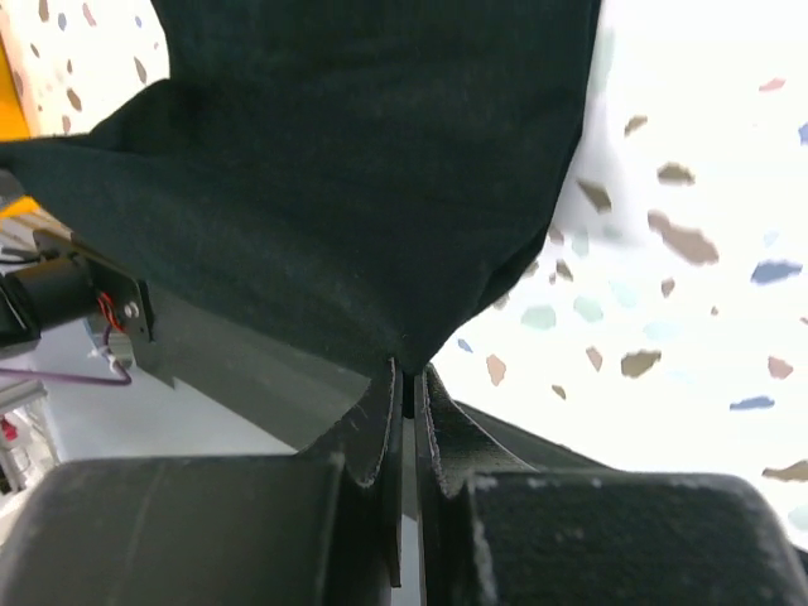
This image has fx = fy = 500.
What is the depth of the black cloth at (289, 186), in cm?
24.0
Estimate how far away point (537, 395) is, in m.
0.264
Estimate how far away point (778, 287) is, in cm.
18.4
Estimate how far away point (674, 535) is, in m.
0.031
